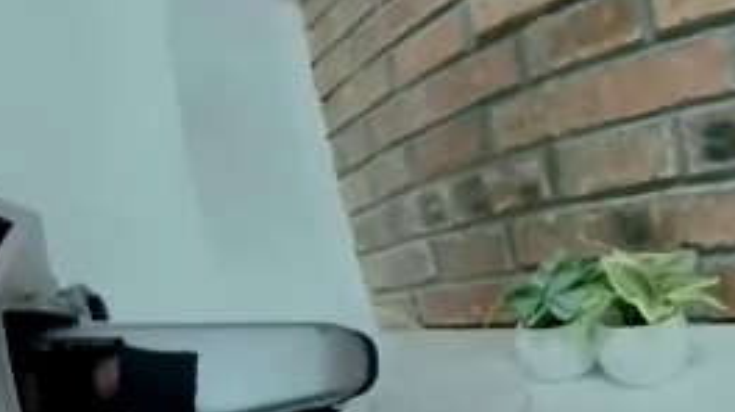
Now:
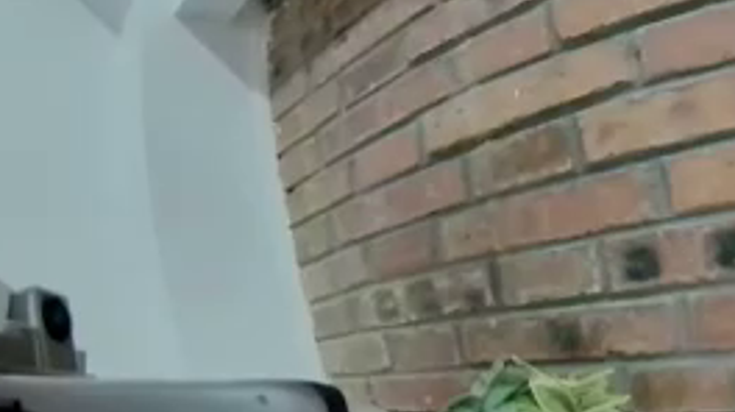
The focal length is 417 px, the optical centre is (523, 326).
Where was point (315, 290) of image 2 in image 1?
[355, 201]
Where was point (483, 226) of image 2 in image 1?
[538, 110]
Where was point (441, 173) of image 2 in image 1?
[490, 57]
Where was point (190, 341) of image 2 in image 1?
[225, 256]
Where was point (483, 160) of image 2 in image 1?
[537, 36]
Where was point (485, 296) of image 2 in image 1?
[542, 188]
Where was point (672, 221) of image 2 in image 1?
out of view
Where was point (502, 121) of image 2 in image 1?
out of view
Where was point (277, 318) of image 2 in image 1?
[312, 234]
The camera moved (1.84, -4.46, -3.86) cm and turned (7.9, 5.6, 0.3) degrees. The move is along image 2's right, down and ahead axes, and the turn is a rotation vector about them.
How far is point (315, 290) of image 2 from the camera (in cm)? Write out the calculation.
Match in image 1: (355, 201)
Lens distortion: too large to triangulate
Estimated depth ≈ 58.9 cm
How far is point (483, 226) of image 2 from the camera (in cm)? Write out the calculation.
Match in image 1: (538, 110)
Lens distortion: too large to triangulate
Estimated depth ≈ 42.3 cm
